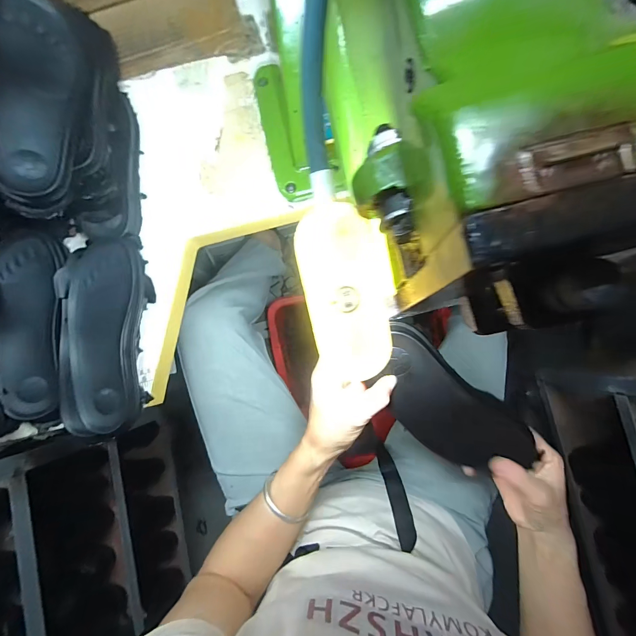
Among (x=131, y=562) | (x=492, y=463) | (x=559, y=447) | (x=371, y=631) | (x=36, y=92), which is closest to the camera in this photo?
(x=371, y=631)

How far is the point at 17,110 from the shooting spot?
0.366m

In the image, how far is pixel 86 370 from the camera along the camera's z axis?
38.9 centimetres

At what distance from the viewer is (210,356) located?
49.2 centimetres

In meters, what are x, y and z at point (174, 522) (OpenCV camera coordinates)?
(-0.462, 0.663, 1.020)

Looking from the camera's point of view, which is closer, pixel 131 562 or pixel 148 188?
pixel 148 188

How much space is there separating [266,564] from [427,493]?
247 millimetres

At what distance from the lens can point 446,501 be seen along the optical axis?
0.460 m

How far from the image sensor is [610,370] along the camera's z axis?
44.03 inches

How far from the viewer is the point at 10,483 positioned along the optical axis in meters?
0.553

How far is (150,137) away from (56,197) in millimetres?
146

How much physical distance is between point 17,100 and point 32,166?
67 millimetres

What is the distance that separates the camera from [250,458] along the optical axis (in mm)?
505

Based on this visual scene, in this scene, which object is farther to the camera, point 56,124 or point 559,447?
point 559,447

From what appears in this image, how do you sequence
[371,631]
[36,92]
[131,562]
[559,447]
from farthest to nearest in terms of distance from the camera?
[559,447] → [131,562] → [36,92] → [371,631]

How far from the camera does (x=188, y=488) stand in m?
1.057

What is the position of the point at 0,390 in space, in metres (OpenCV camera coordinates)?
(-0.385, 0.089, 0.394)

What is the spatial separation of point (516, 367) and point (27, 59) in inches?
54.62

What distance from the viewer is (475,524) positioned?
0.457m

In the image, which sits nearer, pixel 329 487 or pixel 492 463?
pixel 492 463

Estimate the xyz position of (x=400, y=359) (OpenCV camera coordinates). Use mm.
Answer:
(77, 40, 301)

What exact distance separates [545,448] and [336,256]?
362 millimetres

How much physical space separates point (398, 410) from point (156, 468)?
1.013m
